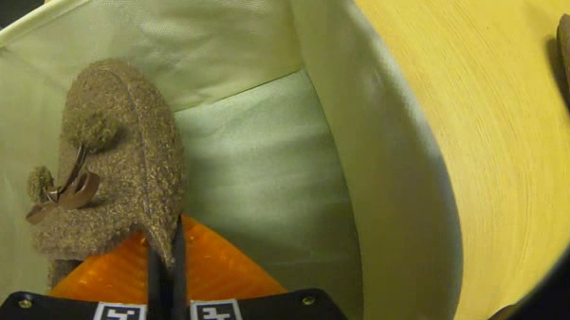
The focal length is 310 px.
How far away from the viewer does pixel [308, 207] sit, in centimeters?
23.9 centimeters
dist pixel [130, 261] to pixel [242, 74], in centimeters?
18.2 centimeters
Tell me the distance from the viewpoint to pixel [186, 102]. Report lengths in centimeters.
25.2 centimeters
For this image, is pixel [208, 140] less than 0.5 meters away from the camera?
yep
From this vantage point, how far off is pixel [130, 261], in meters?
0.097 meters
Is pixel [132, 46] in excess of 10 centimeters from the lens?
yep
